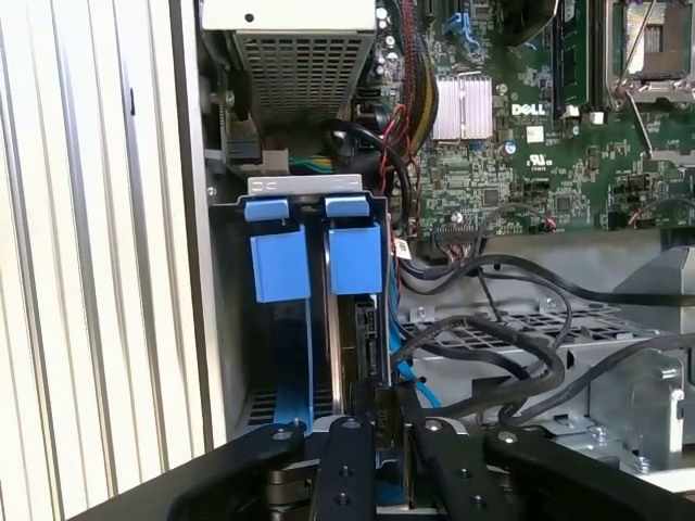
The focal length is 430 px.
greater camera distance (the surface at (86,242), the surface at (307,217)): surface at (86,242)
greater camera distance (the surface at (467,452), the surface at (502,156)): surface at (502,156)
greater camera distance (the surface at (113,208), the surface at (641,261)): surface at (641,261)
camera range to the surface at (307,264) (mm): 172
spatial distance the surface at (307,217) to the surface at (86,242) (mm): 206
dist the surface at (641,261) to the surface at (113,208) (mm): 411
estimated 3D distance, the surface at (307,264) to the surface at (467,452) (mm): 99
